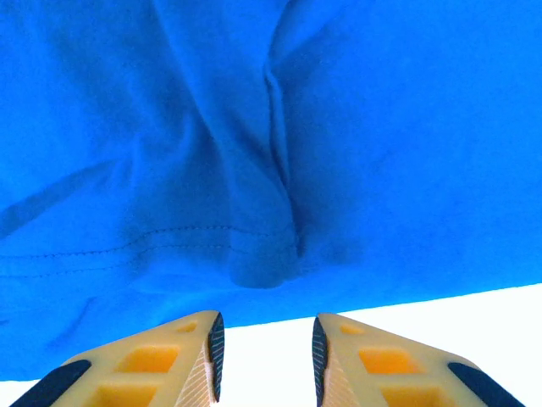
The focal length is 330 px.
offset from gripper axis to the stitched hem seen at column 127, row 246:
left: 47 millimeters; up: 11 millimeters
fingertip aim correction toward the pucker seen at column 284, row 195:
right: 5 millimeters; up: 29 millimeters
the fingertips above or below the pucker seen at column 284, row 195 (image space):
below
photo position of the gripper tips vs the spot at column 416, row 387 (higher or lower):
higher
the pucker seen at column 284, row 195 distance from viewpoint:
104 millimeters
